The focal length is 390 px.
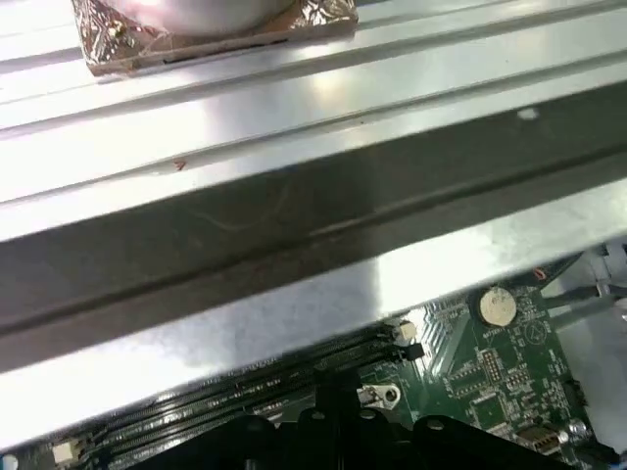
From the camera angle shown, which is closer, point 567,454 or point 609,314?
point 567,454

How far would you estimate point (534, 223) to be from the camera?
4.6cm

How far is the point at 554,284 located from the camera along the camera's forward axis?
0.23 m

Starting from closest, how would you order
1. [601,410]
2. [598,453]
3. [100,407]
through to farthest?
[100,407]
[598,453]
[601,410]

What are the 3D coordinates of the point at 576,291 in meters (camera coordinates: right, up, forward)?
(0.156, -0.031, 0.228)

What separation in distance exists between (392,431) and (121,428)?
0.13m

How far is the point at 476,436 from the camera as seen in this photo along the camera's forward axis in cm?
10.4

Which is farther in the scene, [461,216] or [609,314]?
[609,314]

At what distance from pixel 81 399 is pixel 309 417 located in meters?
0.09

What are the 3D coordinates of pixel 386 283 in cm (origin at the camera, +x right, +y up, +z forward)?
(0.8, -0.5, 4.2)

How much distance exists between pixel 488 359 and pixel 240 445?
0.479ft

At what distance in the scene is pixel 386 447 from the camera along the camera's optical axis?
0.307 feet

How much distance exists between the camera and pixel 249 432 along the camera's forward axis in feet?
0.34

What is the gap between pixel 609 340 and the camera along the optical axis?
0.22 m

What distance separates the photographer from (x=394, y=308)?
0.04 metres

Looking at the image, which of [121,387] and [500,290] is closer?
[121,387]

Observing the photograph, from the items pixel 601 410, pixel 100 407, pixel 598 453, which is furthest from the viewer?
pixel 601 410

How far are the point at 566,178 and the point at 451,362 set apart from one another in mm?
167

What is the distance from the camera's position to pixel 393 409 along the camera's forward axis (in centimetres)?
18.7

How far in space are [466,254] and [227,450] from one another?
3.33 inches

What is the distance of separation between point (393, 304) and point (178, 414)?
0.17m

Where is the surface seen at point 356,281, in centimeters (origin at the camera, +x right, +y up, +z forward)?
(0.5, -0.5, 4.2)

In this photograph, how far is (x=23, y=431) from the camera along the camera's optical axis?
36 millimetres
